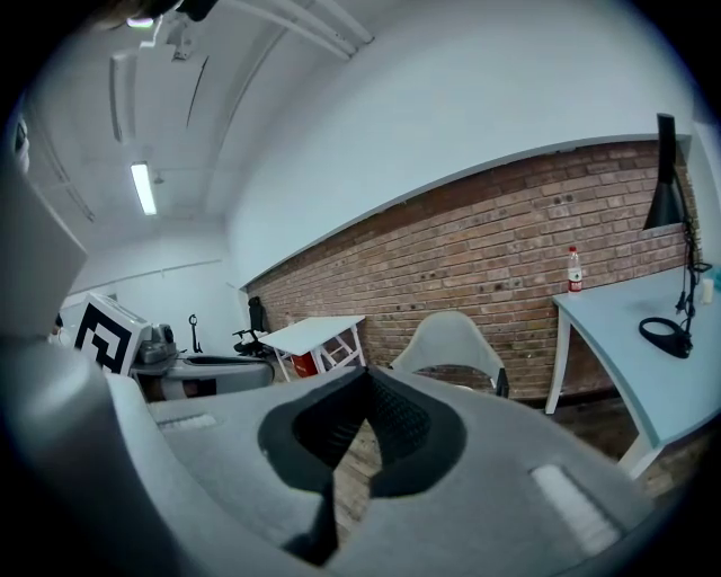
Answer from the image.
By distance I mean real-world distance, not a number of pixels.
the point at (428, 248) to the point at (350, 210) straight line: 21.0 inches
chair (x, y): (453, 337)
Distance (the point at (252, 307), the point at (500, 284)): 133.3 inches
